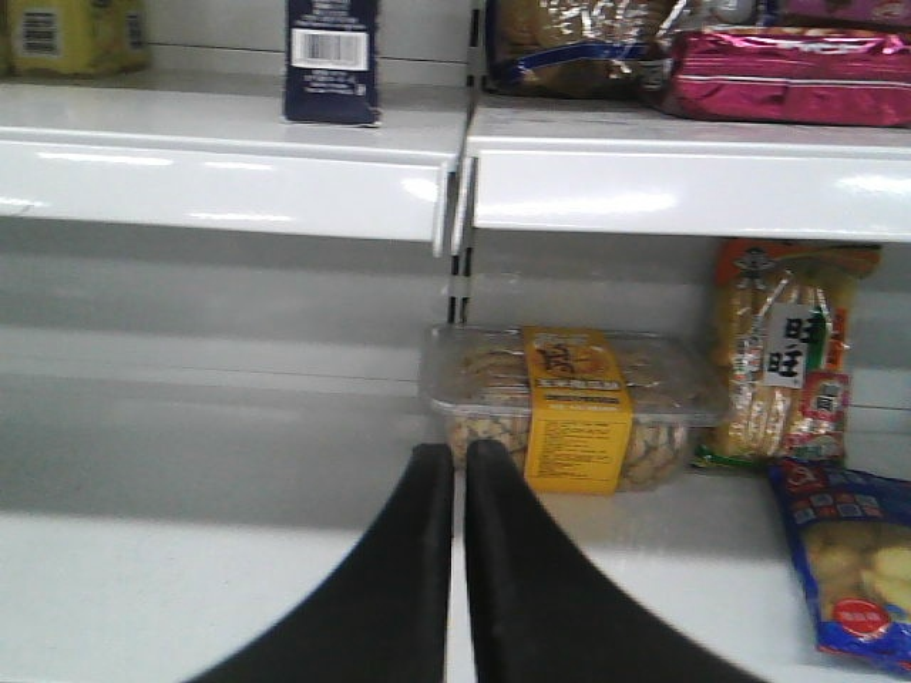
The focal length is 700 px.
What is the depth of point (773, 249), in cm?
59.0
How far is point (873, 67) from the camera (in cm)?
31.9
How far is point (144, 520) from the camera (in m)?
0.521
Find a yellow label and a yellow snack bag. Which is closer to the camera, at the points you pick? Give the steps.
Yellow label: at (580, 399), depth ≈ 52.0 cm
Yellow snack bag: at (59, 36), depth ≈ 46.6 cm
Compare the depths: 46.6 < 52.0
Closer: yellow snack bag
